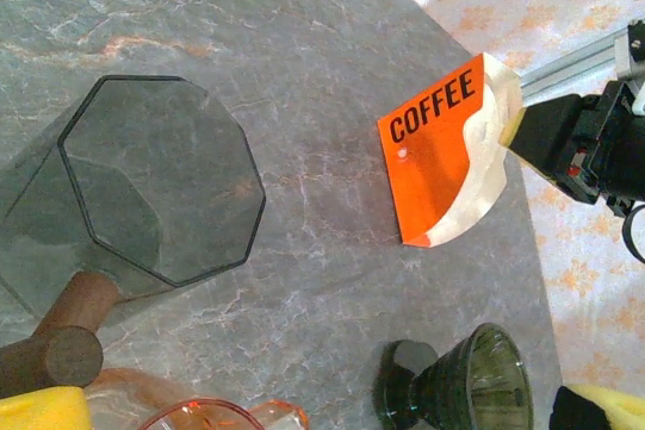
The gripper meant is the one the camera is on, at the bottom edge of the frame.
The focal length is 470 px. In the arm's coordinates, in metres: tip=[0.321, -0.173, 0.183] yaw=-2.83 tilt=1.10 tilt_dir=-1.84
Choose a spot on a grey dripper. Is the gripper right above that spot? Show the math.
Grey dripper: at (428, 398)
Spot straight below the gripper: (34, 418)
Gap right in the image ≈ 0.253 m
Gap up in the image ≈ 0.016 m
Image right, in the arm's axes = (cos(yaw), sin(yaw)) = (cos(-2.83), sin(-2.83)) = (-0.952, -0.307)
Image up, in the arm's axes = (-sin(yaw), cos(yaw)) = (0.307, -0.952)
Move = gap right × image right + gap up × image up = 0.253 × (-0.952, -0.307) + 0.016 × (0.307, -0.952) = (-0.236, -0.093) m
Goal = tip + move = (0.321, -0.173) + (-0.236, -0.093) = (0.085, -0.266) m
Length of the move = √((-0.236)² + (-0.093)²) = 0.254 m
Lined up (within 0.02 m)? 0.254 ≥ 0.02, so no
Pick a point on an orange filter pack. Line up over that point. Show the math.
Orange filter pack: at (438, 151)
Spot straight below the gripper: (34, 418)
Gap right in the image ≈ 0.256 m
Gap up in the image ≈ 0.219 m
Image right, in the arm's axes = (cos(yaw), sin(yaw)) = (cos(-2.83), sin(-2.83)) = (-0.952, -0.307)
Image up, in the arm's axes = (-sin(yaw), cos(yaw)) = (0.307, -0.952)
Move = gap right × image right + gap up × image up = 0.256 × (-0.952, -0.307) + 0.219 × (0.307, -0.952) = (-0.176, -0.287) m
Goal = tip + move = (0.321, -0.173) + (-0.176, -0.287) = (0.145, -0.460) m
Length of the move = √((-0.176)² + (-0.287)²) = 0.337 m
Lined up to begin with (within 0.02 m)? 0.337 ≥ 0.02, so no
